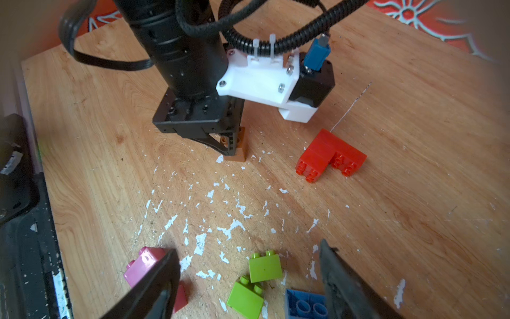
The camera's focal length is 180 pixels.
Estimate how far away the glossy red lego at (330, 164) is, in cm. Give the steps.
Physical size ≈ 6.8 cm
Endpoints: (306, 149), (349, 176)
Apparent size = sqrt((349 - 306)^2 + (176 - 149)^2) = 51 px
Depth = focal length * physical size / apparent size = 180 * 6.8 / 51 = 24.0 cm
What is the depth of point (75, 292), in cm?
20.7
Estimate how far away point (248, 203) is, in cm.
23.9
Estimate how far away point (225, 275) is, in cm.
20.5
